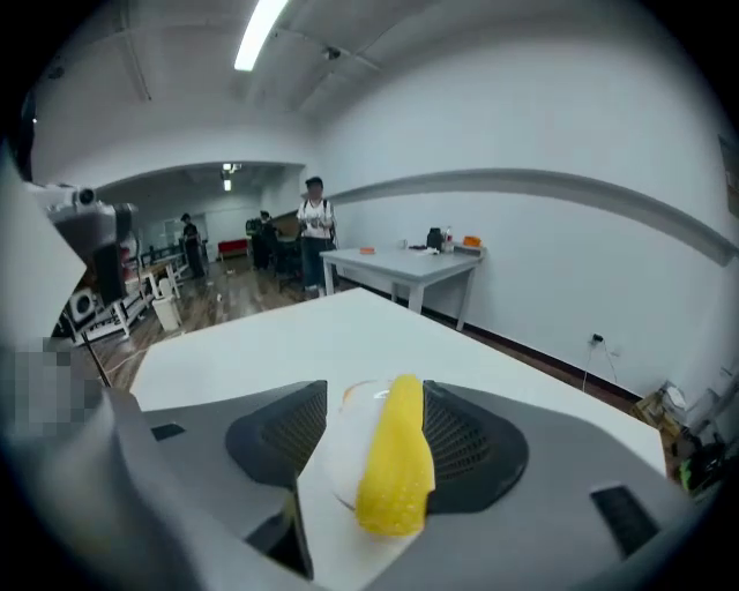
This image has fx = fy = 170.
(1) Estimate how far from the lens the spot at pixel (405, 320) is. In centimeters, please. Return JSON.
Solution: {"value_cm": 40.5}
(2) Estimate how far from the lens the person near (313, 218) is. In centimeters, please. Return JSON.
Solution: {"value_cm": 182.1}
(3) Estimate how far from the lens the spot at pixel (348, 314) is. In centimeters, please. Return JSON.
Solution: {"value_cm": 43.1}
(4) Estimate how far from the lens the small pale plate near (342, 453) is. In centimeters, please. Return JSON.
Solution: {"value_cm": 14.9}
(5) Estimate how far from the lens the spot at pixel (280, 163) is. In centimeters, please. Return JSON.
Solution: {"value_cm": 234.7}
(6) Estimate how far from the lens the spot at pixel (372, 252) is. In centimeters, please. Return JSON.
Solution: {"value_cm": 136.4}
